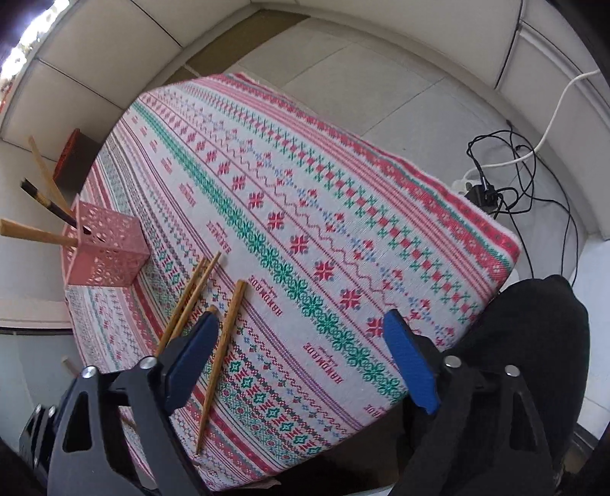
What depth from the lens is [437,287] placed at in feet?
0.48

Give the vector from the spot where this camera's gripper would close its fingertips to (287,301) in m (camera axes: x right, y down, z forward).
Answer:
(-0.012, 0.002, 0.051)

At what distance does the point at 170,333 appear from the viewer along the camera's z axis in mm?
211

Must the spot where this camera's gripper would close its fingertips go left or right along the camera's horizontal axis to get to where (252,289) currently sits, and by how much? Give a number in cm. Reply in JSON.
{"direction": "left", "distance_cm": 4.2}

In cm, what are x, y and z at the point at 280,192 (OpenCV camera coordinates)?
(-1.7, -5.0, 19.4)

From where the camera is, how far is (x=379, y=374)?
0.15 meters

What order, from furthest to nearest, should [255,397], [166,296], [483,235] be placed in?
1. [166,296]
2. [255,397]
3. [483,235]

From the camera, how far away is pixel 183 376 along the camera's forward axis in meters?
0.07

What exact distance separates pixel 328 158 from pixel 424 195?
3.29 inches

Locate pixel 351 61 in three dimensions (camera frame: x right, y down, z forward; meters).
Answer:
(0.141, -0.532, 0.486)

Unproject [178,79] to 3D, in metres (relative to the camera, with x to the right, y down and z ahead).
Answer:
(-0.557, -0.786, 0.742)

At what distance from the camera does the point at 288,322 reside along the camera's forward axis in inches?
7.00

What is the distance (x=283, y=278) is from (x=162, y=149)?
0.26 m

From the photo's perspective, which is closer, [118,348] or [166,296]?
[166,296]

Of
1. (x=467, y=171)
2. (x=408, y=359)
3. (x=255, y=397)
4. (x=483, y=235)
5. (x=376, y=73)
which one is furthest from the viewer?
(x=376, y=73)

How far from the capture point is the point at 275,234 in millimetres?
190

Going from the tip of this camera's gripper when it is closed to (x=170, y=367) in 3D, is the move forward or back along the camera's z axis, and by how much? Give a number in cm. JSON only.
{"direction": "back", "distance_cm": 6.2}

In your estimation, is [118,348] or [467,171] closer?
[118,348]

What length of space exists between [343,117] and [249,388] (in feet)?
1.77

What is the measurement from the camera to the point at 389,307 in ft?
0.51

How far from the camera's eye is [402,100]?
0.43 meters

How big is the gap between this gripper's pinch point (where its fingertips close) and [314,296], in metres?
0.05

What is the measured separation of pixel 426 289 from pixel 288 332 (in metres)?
0.11

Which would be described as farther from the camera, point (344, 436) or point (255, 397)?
point (255, 397)

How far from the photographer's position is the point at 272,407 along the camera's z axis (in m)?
0.17

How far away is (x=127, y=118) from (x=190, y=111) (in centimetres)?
22.9
